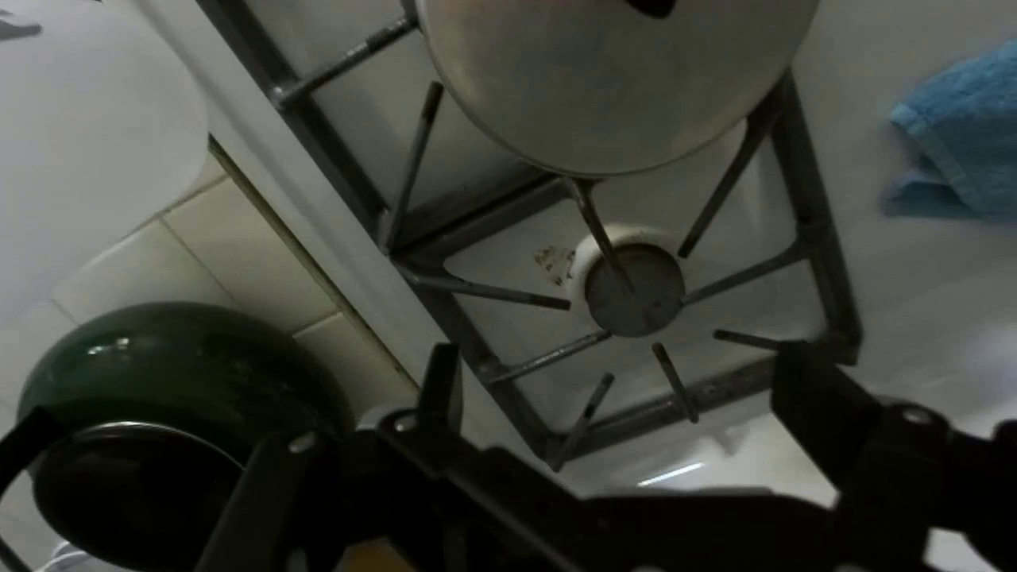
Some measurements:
Q1. If a second camera were placed far out along the first camera's view direction, facing back at it, which object would it see as more distant, the bare burner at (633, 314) or the round metal lid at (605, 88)?
A1. The round metal lid

Q2. As a diptych made by cutting this image in two, which panel shows the blue towel at (955, 116), right or left?
A2. Right

Q3. Suppose a haze effect is added that grows stronger toward the bottom of the picture; which of the bare burner or the round metal lid looks hazier?
A3. The bare burner

